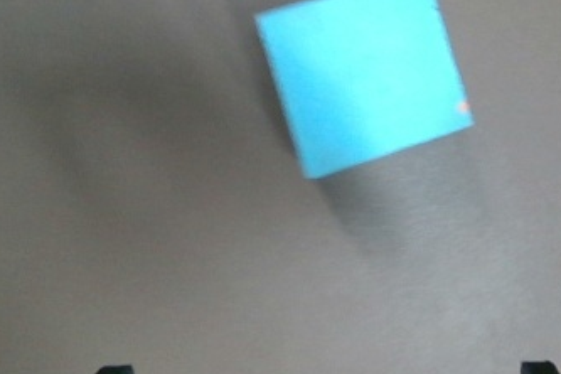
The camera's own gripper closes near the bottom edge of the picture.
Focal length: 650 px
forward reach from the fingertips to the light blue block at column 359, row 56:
6.9 centimetres
